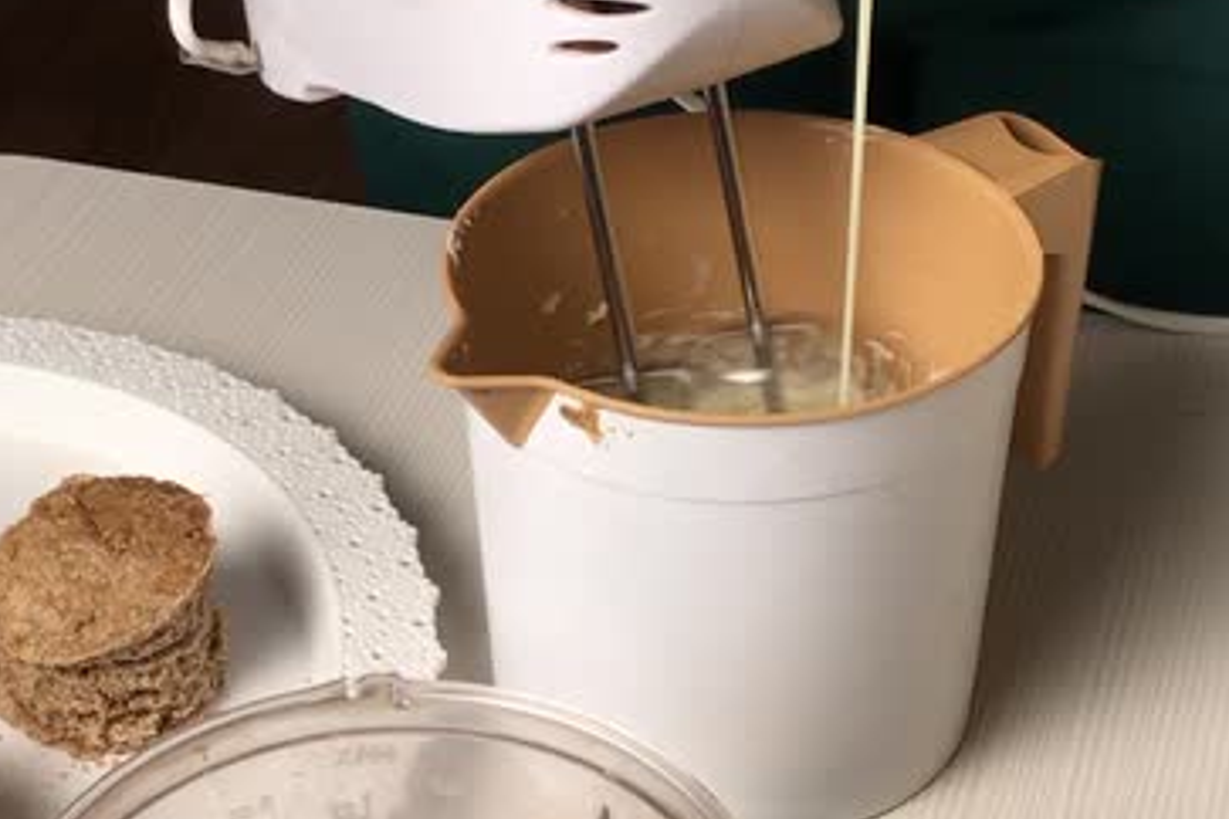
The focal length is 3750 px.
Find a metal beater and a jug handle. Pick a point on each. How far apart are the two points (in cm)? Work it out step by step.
Metal beater: pixel (736, 228), depth ≈ 98.0 cm
Jug handle: pixel (1061, 241), depth ≈ 97.1 cm
Offset across the image ≈ 8.4 cm
Depth offset = 98.0 - 97.1 = 0.9 cm
Straight-line distance = √(offset across the image² + depth offset²) = √(8.4² + 0.9²) = 8.4 cm
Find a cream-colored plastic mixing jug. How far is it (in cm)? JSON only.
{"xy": [766, 512], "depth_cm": 89.8}
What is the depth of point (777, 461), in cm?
88.8
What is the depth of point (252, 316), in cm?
117.9
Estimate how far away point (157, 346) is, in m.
1.149
